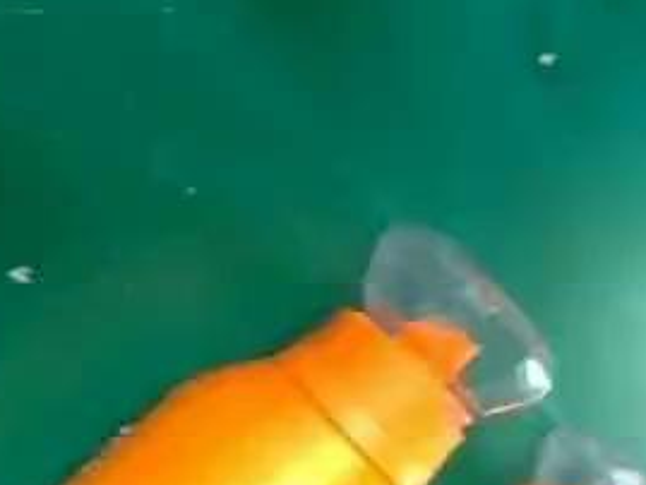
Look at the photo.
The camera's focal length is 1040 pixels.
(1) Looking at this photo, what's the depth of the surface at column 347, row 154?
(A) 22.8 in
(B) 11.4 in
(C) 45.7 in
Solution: B
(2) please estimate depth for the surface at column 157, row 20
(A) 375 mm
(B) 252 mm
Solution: B
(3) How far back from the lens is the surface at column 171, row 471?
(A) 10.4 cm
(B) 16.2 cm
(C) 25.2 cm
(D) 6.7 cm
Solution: C
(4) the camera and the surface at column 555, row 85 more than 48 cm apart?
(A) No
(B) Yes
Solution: A
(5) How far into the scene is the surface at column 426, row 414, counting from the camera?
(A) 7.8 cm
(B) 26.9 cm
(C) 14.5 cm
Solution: B
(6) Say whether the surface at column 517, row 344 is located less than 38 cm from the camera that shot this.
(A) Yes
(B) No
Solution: A
